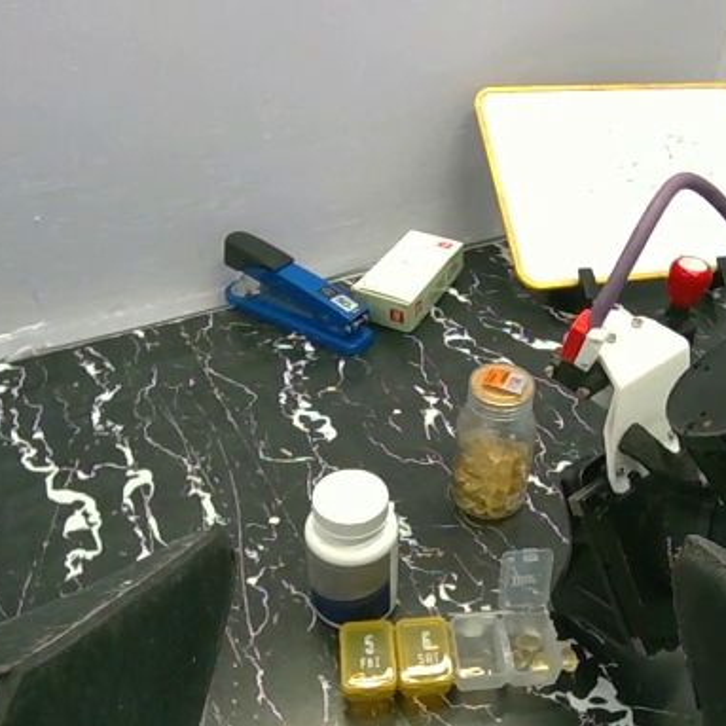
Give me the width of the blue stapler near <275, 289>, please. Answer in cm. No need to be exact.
I'd say 5 cm.
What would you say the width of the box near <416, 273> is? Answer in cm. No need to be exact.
Probably around 6 cm.
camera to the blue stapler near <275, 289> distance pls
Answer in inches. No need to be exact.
I'd say 25 in.
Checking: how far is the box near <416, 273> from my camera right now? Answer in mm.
649 mm from the camera.
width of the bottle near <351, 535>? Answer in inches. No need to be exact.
It's about 2 in across.
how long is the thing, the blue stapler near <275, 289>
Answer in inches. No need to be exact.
That's around 6 in.
